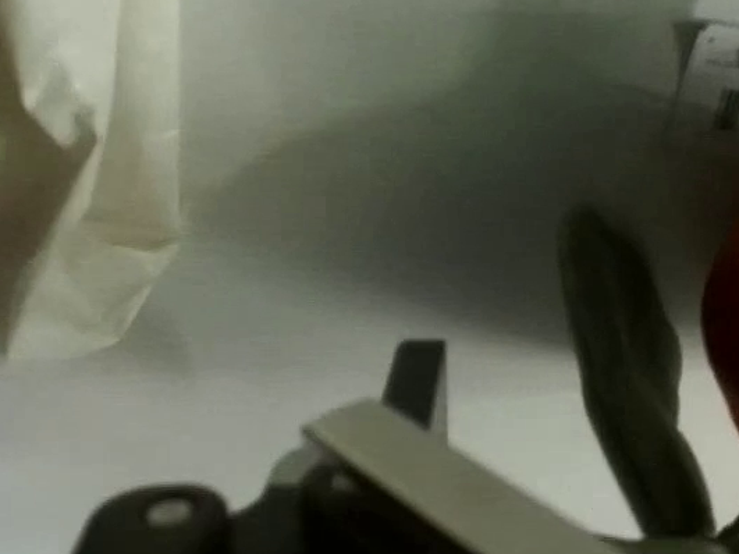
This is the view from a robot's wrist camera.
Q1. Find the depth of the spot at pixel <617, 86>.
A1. I'd estimate 22.5 centimeters.

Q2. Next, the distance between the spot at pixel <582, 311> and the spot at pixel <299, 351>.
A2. That's roughly 8.5 centimeters.

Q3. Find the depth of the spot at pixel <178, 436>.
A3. 31.3 centimeters from the camera.

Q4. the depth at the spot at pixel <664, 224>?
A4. Looks like 24.4 centimeters.

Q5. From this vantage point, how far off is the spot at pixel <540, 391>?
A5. I'd say 28.2 centimeters.

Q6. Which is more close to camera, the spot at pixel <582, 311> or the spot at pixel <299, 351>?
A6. The spot at pixel <582, 311>, by the look of it.

